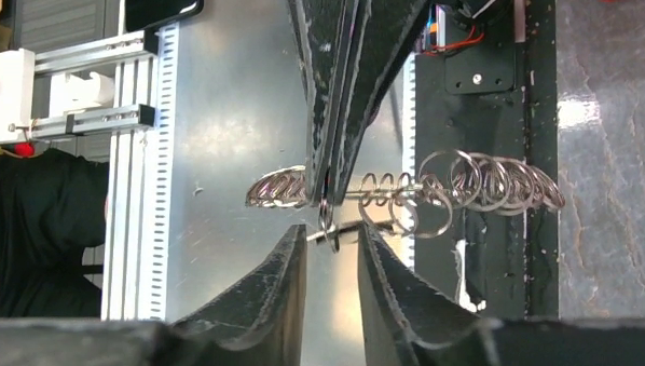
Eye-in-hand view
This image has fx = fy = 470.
> Could you tell me how far apart the spot at pixel (400, 360) and the spot at pixel (69, 271) really are? Report lengths in m. Format: JSON
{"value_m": 1.002}
> Estimate depth: the spot at pixel (217, 218). Report lengths in m. Format: JSON
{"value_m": 0.623}
> what's the gap in depth from the spot at pixel (449, 238) to the spot at pixel (69, 271)
Report lengths in m. Format: JSON
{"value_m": 0.430}
> Estimate the camera's range to the spot at pixel (57, 251). Report lengths in m. Format: JSON
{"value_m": 0.868}
> Pick the farther one: the spot at pixel (330, 256) or the spot at pixel (400, 360). Format: JSON
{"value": "spot at pixel (330, 256)"}
> How far away does the spot at pixel (33, 46) sit from the point where this was shot? Report lengths in m. Format: JSON
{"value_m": 2.169}
> Straight-line distance, the spot at pixel (57, 251) to the spot at pixel (330, 256)? Report lengths in m. Format: JSON
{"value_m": 0.591}
